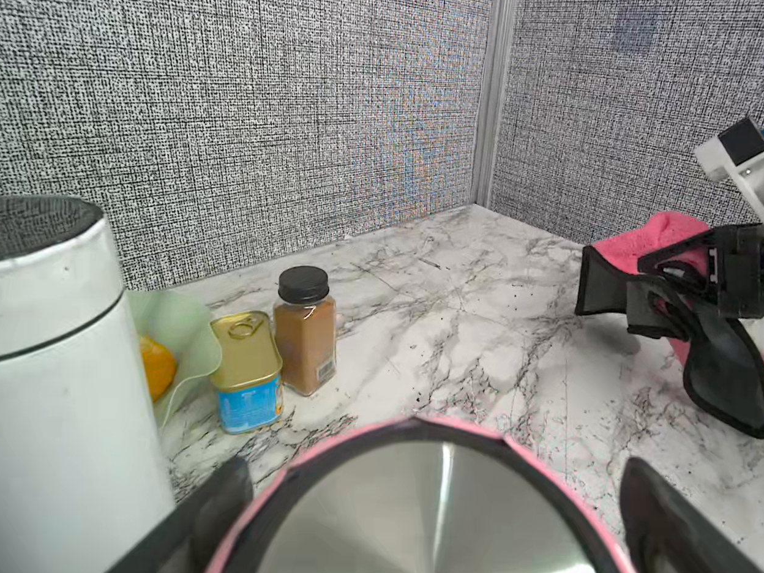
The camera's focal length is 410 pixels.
lateral correction for the pink cloth seen at (635,244): right 207 millimeters
the white thermos seen at (5,379) fingertip range: 134 millimeters
forward fingertip travel left to the pink cloth seen at (635,244): 302 millimeters
